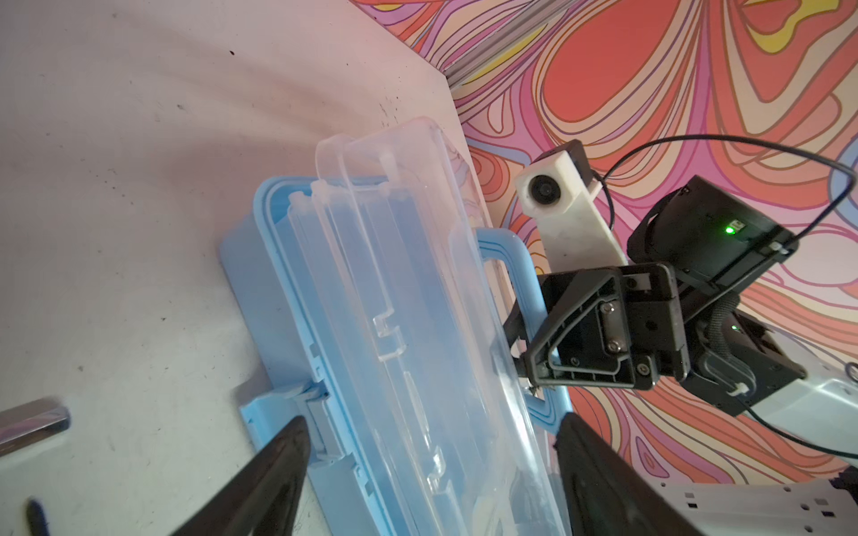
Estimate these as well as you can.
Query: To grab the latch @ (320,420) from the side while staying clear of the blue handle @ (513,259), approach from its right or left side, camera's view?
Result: Left
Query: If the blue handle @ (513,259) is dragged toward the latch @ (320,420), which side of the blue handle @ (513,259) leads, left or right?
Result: Left
